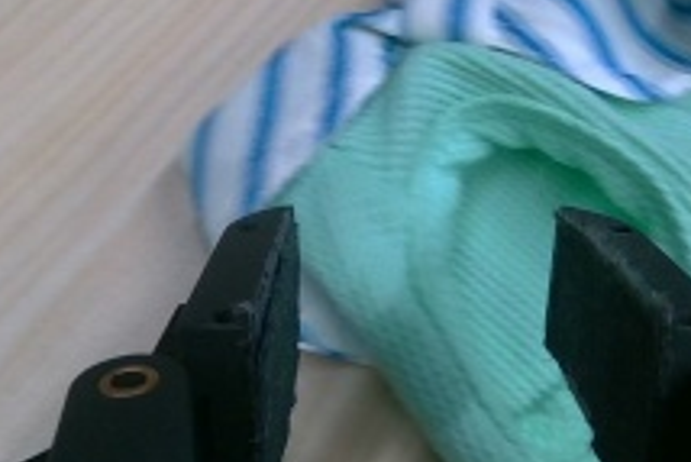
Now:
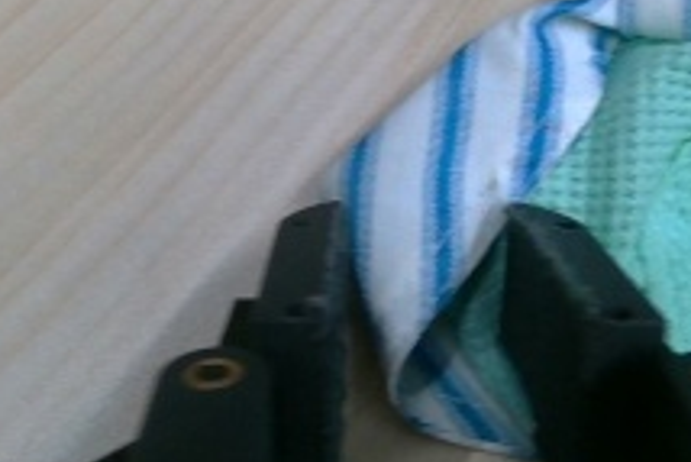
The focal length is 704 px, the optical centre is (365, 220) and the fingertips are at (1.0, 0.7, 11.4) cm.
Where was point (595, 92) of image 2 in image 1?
[378, 74]
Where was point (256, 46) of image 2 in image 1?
[152, 69]
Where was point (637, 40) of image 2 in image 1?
[410, 44]
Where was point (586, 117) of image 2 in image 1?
[371, 90]
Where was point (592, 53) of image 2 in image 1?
[378, 51]
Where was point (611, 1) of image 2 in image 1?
[395, 17]
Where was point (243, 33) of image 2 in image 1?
[144, 60]
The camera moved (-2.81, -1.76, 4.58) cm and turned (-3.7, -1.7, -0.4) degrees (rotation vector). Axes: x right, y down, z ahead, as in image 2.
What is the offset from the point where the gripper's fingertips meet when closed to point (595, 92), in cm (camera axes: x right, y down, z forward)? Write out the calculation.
In image 1: (378, 74)
Lens distortion: small
Without the rotation = (378, 74) rotated by (3.7, 1.7, 0.4) degrees = (400, 26)
Disparity in x = 400 - 595 = -195 px
Pixels from centre = 400 - 365 = 35 px
Depth = (focal length * move right - pixels from centre * move ahead) / disparity = (704 * (-2.81) - 35 * 4.58) / (-195) = (-1978.24 - 160.3) / (-195) = -2138.54 / (-195) = 11.0 cm
Right of the camera = (x - centre x) * depth / focal length = (595 - 365) * 11.0 / 704 = 3.6 cm
Down from the camera = (y - centre y) * depth / focal length = (92 - 220) * 11.0 / 704 = -2.0 cm
From the fingertips = (right, down, depth) - fingertips = (3.6, -2.0, 11.0) - (1.0, 0.7, 11.4) = (2.6, -2.7, -0.4) cm
Between the fingers? no
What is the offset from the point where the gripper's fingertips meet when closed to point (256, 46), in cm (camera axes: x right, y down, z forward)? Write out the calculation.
In image 1: (152, 69)
Lens distortion: small
Without the rotation = (152, 69) rotated by (3.7, 1.7, 0.4) degrees = (173, 21)
Disparity in x = 173 - 256 = -83 px
Pixels from centre = 173 - 365 = -192 px
Depth = (focal length * move right - pixels from centre * move ahead) / disparity = (704 * (-2.81) - (-192) * 4.58) / (-83) = (-1978.24 - (-879.36)) / (-83) = -1098.88 / (-83) = 13.2 cm
Right of the camera = (x - centre x) * depth / focal length = (256 - 365) * 13.2 / 704 = -2.0 cm
Down from the camera = (y - centre y) * depth / focal length = (46 - 220) * 13.2 / 704 = -3.3 cm
From the fingertips = (right, down, depth) - fingertips = (-2.0, -3.3, 13.2) - (1.0, 0.7, 11.4) = (-3.0, -4.0, 1.8) cm
Between the fingers? no
